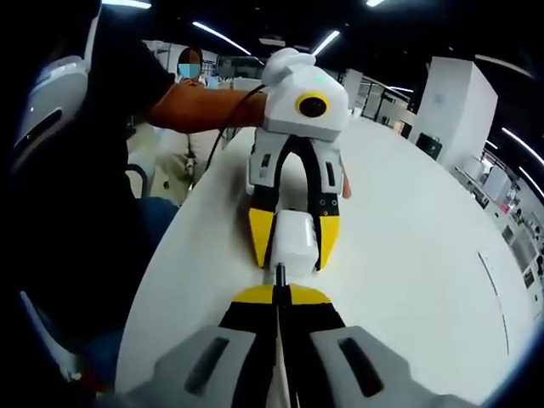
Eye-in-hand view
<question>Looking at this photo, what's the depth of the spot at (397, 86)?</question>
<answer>394.1 cm</answer>
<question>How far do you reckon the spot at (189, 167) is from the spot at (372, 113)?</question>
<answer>661.5 cm</answer>
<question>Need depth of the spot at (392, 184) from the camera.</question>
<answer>34.5 cm</answer>
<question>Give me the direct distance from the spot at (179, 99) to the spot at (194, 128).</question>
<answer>5.9 cm</answer>
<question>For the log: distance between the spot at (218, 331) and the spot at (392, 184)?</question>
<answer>41.0 cm</answer>
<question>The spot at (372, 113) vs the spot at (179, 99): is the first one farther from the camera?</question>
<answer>Yes</answer>
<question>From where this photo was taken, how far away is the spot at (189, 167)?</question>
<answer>101.5 cm</answer>
